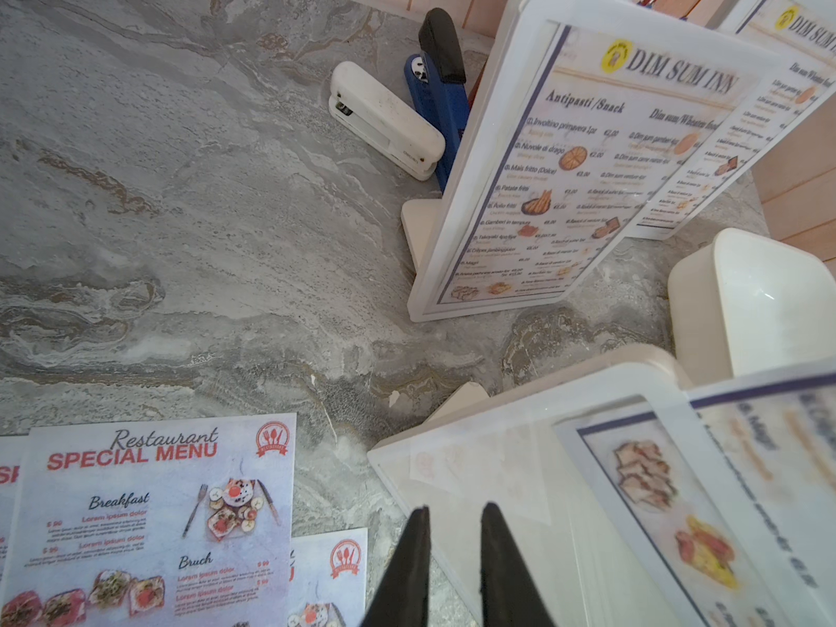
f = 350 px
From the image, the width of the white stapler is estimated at 1.7 inches.
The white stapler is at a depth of 11.4 inches.
